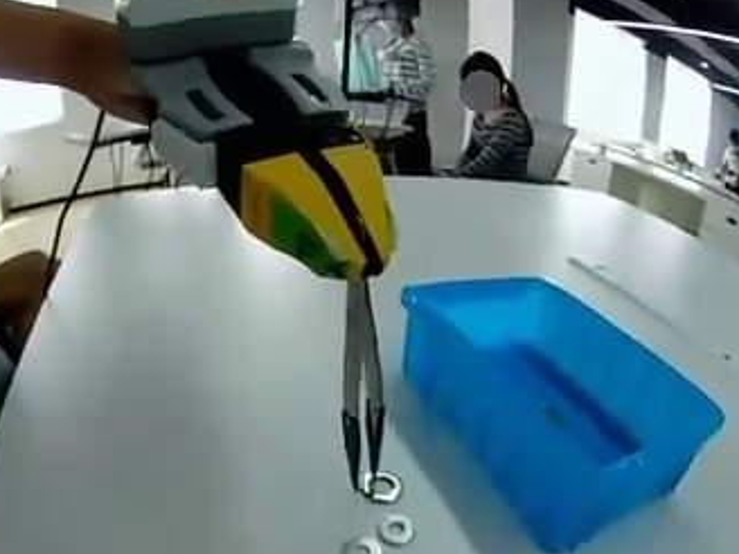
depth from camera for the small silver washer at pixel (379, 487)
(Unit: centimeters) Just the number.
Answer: 20.0
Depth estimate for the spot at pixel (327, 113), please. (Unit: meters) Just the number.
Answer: 0.177
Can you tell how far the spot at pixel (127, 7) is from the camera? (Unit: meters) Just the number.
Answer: 0.156
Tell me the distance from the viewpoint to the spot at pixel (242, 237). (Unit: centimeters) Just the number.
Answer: 52.3
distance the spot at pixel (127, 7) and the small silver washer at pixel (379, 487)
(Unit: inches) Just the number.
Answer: 9.3
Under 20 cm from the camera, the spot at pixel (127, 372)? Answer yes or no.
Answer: No
